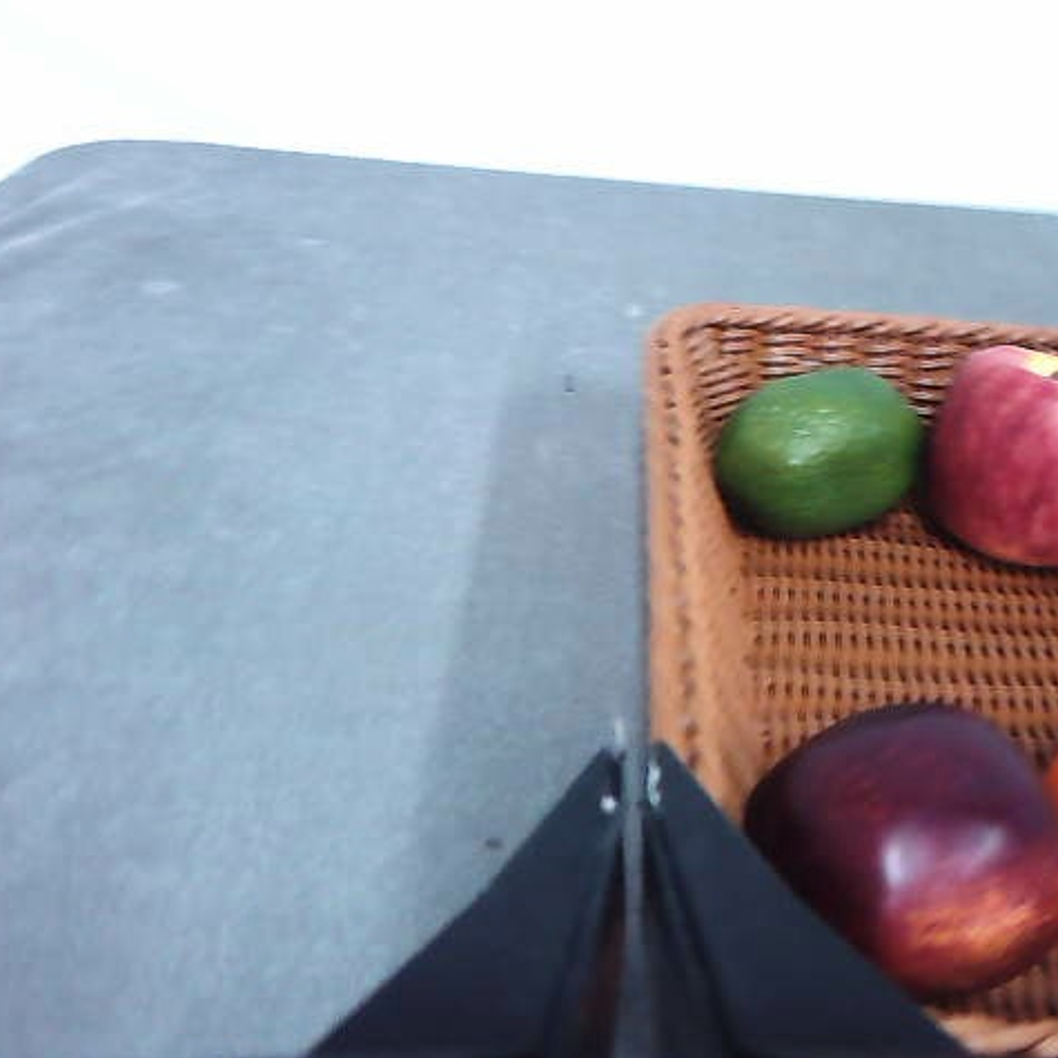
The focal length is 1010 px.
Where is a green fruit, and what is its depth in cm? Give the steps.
Location: (816, 453)
Edges: (802, 374), (836, 533)
Span in pixels = √((836 − 802)² + (533 − 374)²) = 163 px
Real span ≈ 5.6 cm
Depth = focal length × real span ÷ span in pixels = 1010 × 5.6 ÷ 163 = 34.7 cm
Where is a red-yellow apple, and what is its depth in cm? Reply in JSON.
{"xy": [1039, 453], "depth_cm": 32.4}
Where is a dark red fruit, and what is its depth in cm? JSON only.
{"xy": [916, 843], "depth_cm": 19.8}
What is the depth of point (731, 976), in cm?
7.7
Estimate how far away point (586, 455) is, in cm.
42.3
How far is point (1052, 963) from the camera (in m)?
0.240
